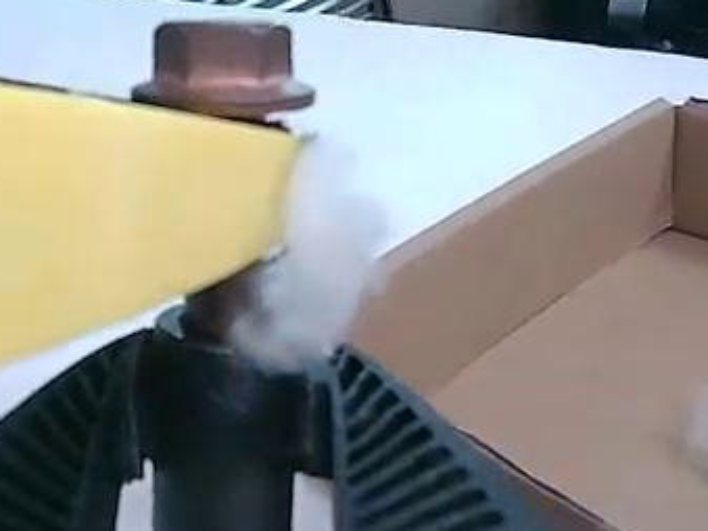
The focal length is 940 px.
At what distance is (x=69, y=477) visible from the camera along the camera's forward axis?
10.0cm

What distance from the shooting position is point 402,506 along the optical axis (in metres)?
0.097

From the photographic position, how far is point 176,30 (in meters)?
0.113

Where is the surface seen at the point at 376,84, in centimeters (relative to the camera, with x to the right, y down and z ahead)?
(1.0, -8.2, 42.7)

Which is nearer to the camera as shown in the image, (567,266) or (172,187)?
(172,187)

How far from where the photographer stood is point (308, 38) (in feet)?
1.582

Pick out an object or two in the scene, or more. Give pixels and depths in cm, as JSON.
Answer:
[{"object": "sleeve", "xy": [220, 527], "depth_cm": 12.3}]

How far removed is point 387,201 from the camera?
33.6 cm

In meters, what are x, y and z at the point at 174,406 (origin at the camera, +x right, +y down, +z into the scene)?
(-0.023, 0.018, 0.120)

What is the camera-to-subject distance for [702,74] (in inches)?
16.60

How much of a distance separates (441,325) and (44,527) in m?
0.163

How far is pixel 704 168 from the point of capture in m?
0.300

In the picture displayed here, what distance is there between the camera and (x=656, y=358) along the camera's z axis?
0.858ft

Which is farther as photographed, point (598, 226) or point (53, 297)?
point (598, 226)

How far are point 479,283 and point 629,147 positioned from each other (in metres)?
0.073

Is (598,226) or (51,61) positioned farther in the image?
(51,61)

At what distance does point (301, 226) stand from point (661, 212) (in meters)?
0.218

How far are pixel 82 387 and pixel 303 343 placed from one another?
0.028 meters
